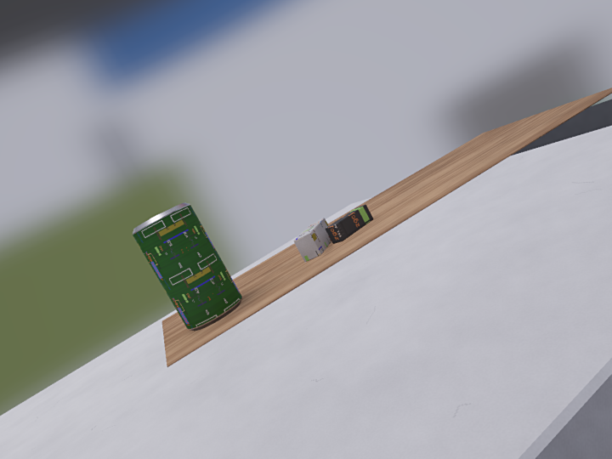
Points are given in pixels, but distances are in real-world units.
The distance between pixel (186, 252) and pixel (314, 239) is 14 centimetres.
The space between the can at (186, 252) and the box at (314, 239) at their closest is 8 centimetres.
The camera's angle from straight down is 83°.
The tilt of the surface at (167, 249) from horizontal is 90°.
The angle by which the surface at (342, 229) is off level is 90°.
